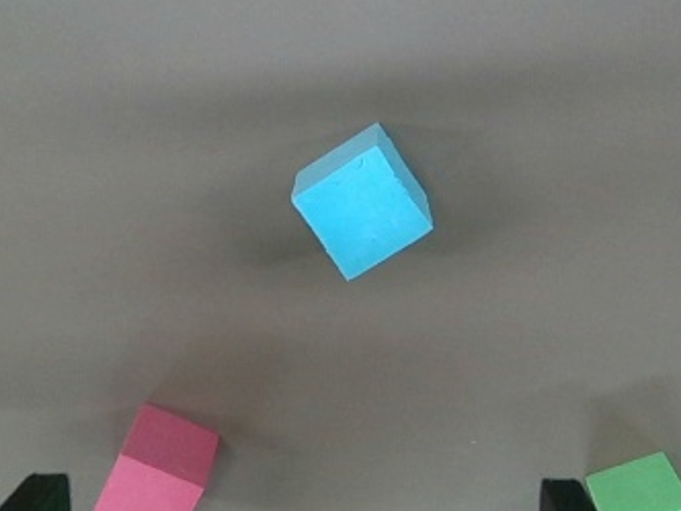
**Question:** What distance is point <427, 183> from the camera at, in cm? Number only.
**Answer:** 50.5

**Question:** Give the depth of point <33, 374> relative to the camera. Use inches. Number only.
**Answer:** 22.2

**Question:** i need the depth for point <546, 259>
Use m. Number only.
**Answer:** 0.524

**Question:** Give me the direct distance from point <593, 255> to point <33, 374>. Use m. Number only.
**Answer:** 0.392

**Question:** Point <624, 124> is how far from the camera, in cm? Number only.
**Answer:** 48.7

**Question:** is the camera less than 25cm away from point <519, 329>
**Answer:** nope

